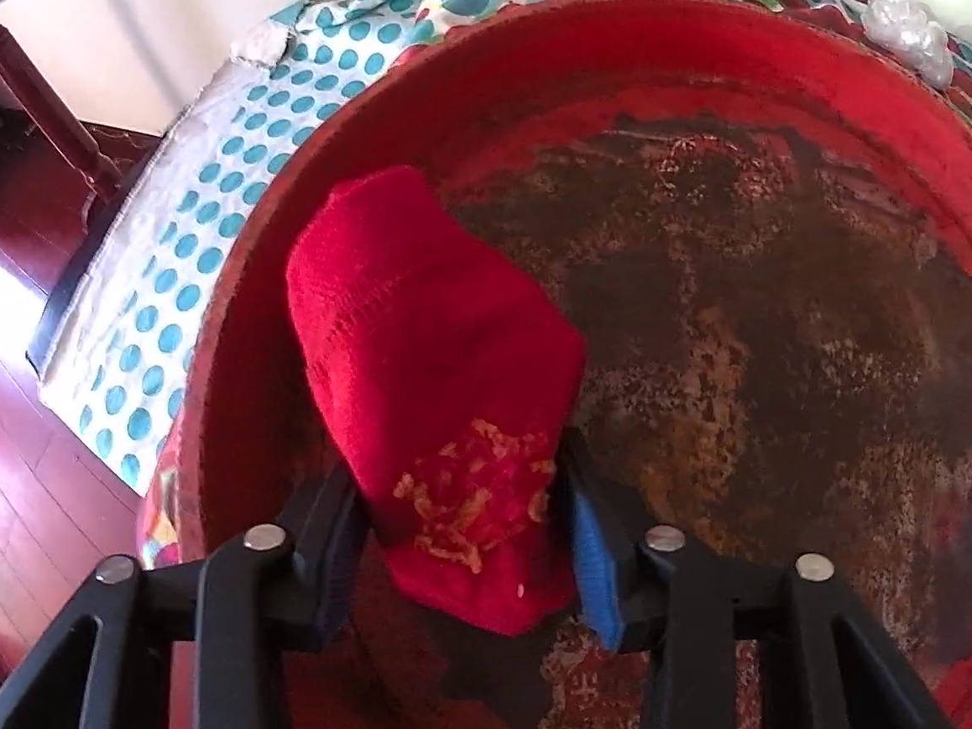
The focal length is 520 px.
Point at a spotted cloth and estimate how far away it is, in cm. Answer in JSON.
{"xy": [321, 83], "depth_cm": 45.7}
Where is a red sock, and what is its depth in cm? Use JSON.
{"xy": [431, 343], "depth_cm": 9.9}
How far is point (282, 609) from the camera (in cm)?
6.4
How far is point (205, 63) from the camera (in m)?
0.70
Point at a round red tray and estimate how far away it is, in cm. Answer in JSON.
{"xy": [724, 33], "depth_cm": 17.9}
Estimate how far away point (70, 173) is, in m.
1.18
